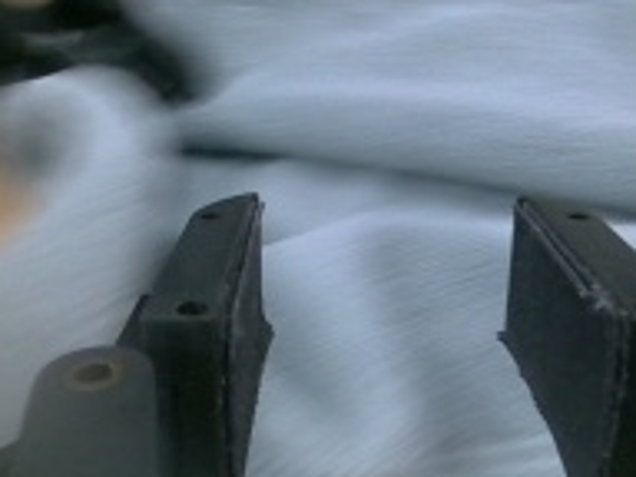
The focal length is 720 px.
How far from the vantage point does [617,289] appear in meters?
0.077

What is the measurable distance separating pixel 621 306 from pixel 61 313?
139 mm

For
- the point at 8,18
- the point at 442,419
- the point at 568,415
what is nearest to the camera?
the point at 568,415

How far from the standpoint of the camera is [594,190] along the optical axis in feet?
0.741

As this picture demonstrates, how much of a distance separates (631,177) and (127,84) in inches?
7.32

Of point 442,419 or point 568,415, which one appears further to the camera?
point 442,419

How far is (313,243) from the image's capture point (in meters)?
0.248

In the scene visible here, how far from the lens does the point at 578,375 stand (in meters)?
0.082

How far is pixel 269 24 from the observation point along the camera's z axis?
34.2 cm

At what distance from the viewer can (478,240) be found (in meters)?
0.228

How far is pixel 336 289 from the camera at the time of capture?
0.234 metres

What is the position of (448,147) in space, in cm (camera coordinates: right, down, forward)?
(4.5, -3.2, 24.8)

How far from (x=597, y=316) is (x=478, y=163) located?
171mm

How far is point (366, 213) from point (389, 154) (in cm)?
2.4

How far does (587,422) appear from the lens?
0.262 feet

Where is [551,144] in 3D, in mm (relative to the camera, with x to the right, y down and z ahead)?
(77, -31, 236)

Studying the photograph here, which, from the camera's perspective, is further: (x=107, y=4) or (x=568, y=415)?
(x=107, y=4)

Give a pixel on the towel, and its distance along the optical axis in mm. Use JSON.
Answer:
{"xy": [548, 24], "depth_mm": 283}
